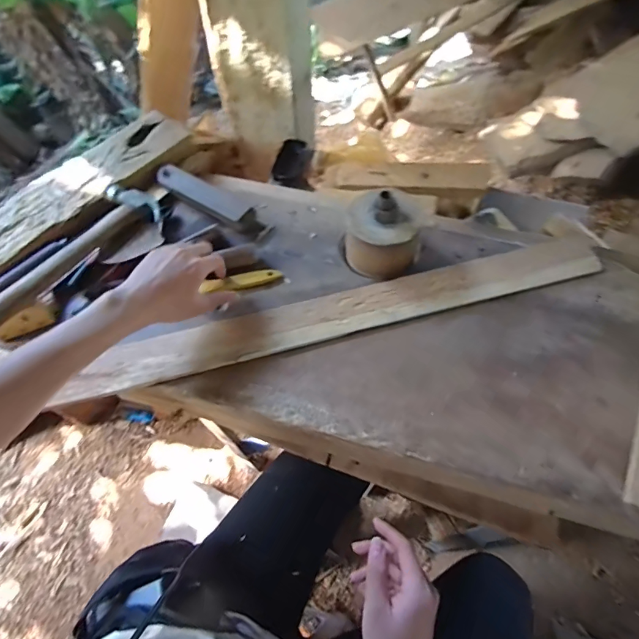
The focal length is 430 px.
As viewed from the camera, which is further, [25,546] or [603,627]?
[25,546]

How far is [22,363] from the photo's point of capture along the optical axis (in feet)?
1.411

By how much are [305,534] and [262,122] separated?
785 millimetres

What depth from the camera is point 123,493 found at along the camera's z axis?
1224 mm

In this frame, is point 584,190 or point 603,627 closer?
point 603,627

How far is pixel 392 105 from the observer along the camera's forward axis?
2301 mm

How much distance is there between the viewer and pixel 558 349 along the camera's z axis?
1.756 ft

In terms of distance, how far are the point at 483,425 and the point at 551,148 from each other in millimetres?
1345

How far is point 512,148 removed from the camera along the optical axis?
1522 mm

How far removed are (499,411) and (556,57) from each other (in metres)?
2.090

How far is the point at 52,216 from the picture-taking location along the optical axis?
65.0 cm

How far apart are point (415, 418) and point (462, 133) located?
6.293 ft

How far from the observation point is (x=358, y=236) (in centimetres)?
55.9

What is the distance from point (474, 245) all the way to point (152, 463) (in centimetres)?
109.5

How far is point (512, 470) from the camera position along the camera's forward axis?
0.463m

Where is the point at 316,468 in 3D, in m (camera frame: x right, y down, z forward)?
(-0.004, 0.230, 0.656)

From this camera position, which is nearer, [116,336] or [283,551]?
[116,336]

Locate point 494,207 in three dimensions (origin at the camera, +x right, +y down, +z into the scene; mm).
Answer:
(315, -200, 764)

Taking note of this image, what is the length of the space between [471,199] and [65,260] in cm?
65.6

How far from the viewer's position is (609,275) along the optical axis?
574 millimetres

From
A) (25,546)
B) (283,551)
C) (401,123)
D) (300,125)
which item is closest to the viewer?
(283,551)

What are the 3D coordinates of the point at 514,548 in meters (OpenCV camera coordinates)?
(0.486, 0.570, 1.063)

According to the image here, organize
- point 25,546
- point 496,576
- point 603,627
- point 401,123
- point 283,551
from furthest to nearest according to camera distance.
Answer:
point 401,123
point 25,546
point 603,627
point 496,576
point 283,551
